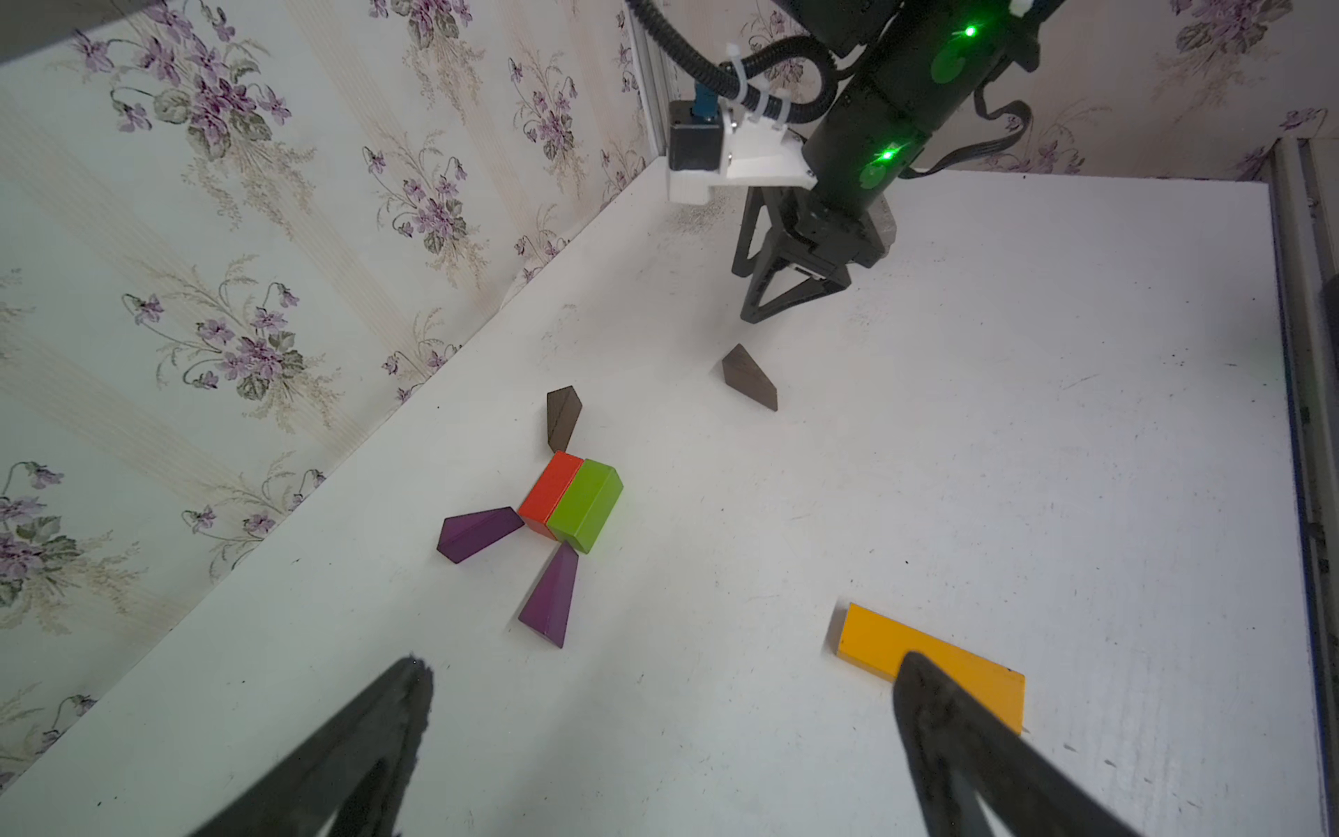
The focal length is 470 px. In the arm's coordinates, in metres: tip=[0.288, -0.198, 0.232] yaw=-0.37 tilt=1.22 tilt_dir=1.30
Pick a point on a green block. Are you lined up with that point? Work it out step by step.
Green block: pixel (588, 501)
Going straight down, the gripper lands at: (765, 794)
Gap right in the image ≈ -0.108 m
Gap up in the image ≈ 0.170 m
Image right, in the arm's axes = (cos(yaw), sin(yaw)) = (cos(-0.37), sin(-0.37)) = (0.932, -0.362)
Image up, in the arm's axes = (-sin(yaw), cos(yaw)) = (0.362, 0.932)
Move = gap right × image right + gap up × image up = -0.108 × (0.932, -0.362) + 0.170 × (0.362, 0.932) = (-0.039, 0.198) m
Target = tip + move = (0.288, -0.198) + (-0.039, 0.198) = (0.249, 0.000) m
Distance to move = √((-0.039)² + 0.198²) = 0.202 m
Lined up (within 0.02 m)? 0.202 ≥ 0.02, so no
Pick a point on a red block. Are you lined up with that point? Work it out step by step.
Red block: pixel (537, 510)
Going straight down, the gripper lands at: (765, 794)
Gap right in the image ≈ -0.148 m
Gap up in the image ≈ 0.167 m
Image right, in the arm's axes = (cos(yaw), sin(yaw)) = (cos(-0.37), sin(-0.37)) = (0.932, -0.362)
Image up, in the arm's axes = (-sin(yaw), cos(yaw)) = (0.362, 0.932)
Move = gap right × image right + gap up × image up = -0.148 × (0.932, -0.362) + 0.167 × (0.362, 0.932) = (-0.077, 0.209) m
Target = tip + move = (0.288, -0.198) + (-0.077, 0.209) = (0.211, 0.011) m
Distance to move = √((-0.077)² + 0.209²) = 0.223 m
Lined up (within 0.02 m)? 0.223 ≥ 0.02, so no
